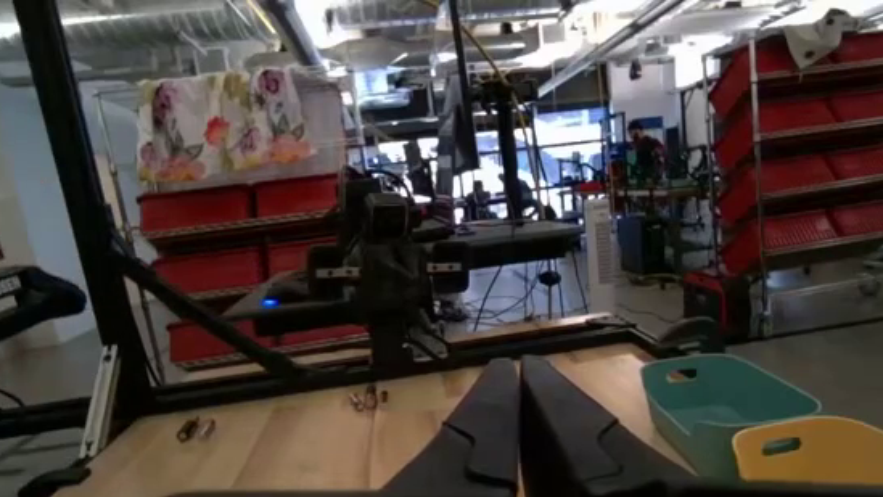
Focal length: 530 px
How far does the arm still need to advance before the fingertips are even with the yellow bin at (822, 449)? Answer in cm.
22.8 cm more.
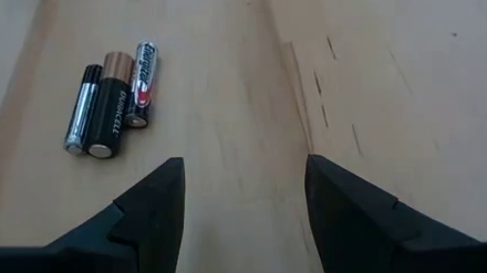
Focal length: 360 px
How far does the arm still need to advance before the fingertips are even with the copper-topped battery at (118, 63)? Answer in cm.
6.1 cm more.
